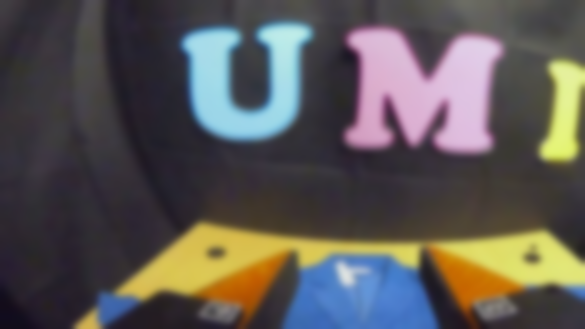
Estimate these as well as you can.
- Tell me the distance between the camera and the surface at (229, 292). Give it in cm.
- 10.8 centimeters
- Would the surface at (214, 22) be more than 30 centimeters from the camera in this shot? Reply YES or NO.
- YES
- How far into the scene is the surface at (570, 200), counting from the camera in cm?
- 50.2 centimeters
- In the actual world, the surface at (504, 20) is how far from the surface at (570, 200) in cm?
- 65.3 centimeters
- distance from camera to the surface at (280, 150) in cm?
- 68.0 centimeters
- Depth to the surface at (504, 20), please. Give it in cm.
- 40.7 centimeters
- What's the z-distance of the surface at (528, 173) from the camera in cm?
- 52.1 centimeters
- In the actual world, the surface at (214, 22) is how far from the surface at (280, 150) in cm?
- 41.0 centimeters
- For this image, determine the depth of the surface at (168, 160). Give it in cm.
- 79.1 centimeters
